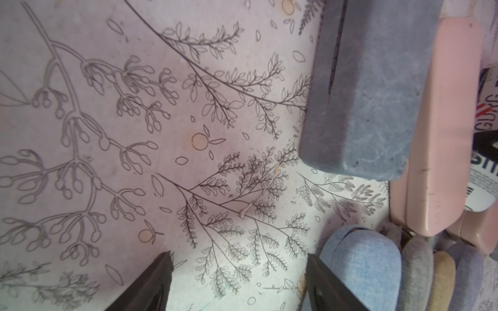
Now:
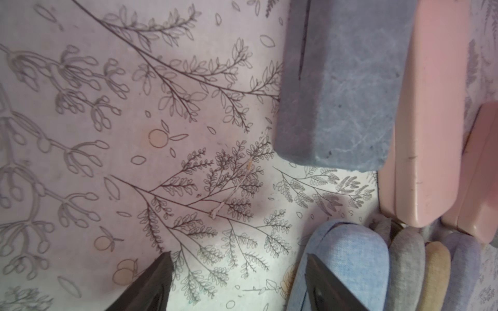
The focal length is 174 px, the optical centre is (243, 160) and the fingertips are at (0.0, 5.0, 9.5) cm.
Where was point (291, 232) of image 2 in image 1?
[309, 235]
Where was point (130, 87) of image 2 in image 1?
[179, 95]
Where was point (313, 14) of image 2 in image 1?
[346, 36]
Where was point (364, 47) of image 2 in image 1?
[391, 68]
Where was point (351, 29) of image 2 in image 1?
[382, 51]
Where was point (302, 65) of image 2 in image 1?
[332, 81]
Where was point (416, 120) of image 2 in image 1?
[430, 135]
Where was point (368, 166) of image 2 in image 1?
[388, 176]
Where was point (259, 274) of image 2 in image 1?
[279, 273]
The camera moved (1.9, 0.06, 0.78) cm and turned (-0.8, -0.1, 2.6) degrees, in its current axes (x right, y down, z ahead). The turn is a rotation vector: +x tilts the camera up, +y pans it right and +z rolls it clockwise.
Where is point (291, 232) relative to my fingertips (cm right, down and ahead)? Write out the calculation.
In image 1: (309, 235)
Lens distortion: small
With the camera's turn undone = (309, 235) rotated by (0.8, 0.1, -2.6) degrees = (312, 229)
Parallax in x = 312 − 291 = 21 px
Pixels from centre = 312 − 243 = 69 px
Depth = (focal length × move right − pixels from centre × move ahead) ÷ parallax = (174 × 1.9 − 69 × 0.78) ÷ 21 = (330.6 − 53.82) ÷ 21 = 276.78 ÷ 21 = 13.2 cm
Right of the camera ≈ 3.6 cm
Down from the camera ≈ 5.2 cm
From the fingertips = (right, down, depth) − fingertips = (3.6, 5.2, 13.2) − (0.0, 5.0, 9.5) = (3.6, 0.2, 3.7) cm
Between the fingers? no
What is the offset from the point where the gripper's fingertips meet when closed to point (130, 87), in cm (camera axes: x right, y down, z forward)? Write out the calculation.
In image 1: (179, 95)
Lens distortion: small
With the camera's turn undone = (179, 95) rotated by (0.8, 0.1, -2.6) degrees = (176, 95)
Parallax in x = 176 − 130 = 46 px
Pixels from centre = 176 − 243 = -67 px
Depth = (focal length × move right − pixels from centre × move ahead) ÷ parallax = (174 × 1.9 − (-67) × 0.78) ÷ 46 = (330.6 − (-52.26)) ÷ 46 = 382.86 ÷ 46 = 8.3 cm
Right of the camera ≈ -5.4 cm
Down from the camera ≈ -3.3 cm
From the fingertips = (right, down, depth) − fingertips = (-5.4, -3.3, 8.3) − (0.0, 5.0, 9.5) = (-5.4, -8.3, -1.2) cm
Between the fingers? no
